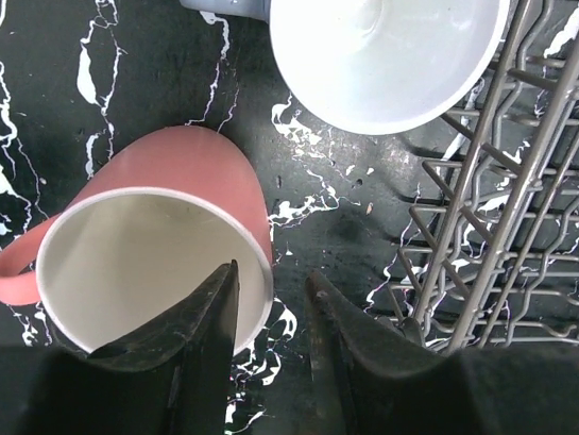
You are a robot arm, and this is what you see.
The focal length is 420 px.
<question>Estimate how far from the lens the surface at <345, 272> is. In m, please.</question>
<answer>0.272 m</answer>
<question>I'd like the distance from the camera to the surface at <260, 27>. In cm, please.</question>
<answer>19.8 cm</answer>
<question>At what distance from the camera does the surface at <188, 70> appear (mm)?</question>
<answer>205 mm</answer>
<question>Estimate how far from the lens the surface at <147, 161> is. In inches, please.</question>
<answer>5.7 in</answer>
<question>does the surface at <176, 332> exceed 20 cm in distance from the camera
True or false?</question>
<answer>false</answer>
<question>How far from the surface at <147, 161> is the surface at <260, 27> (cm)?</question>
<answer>9.6 cm</answer>
